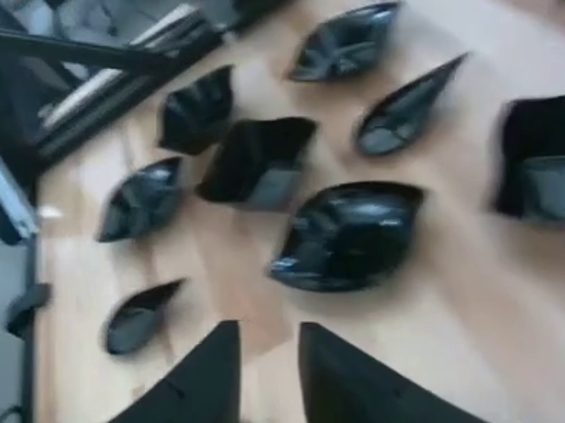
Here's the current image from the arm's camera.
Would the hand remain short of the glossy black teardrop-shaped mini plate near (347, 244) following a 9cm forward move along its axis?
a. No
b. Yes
b. Yes
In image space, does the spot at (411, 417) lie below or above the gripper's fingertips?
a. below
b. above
a. below
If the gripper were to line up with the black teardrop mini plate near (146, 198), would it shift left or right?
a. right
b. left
b. left
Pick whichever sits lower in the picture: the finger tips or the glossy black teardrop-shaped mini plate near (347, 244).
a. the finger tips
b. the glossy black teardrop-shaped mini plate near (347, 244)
a. the finger tips
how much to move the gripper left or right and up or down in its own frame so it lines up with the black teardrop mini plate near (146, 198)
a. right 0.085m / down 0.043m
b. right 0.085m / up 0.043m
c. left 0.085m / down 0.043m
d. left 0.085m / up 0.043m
c. left 0.085m / down 0.043m
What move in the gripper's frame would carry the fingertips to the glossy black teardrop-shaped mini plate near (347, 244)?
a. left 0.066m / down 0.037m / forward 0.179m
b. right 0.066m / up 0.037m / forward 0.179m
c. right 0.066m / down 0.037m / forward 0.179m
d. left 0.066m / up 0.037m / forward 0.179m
c. right 0.066m / down 0.037m / forward 0.179m
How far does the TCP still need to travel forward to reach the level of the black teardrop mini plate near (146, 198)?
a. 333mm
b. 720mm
a. 333mm
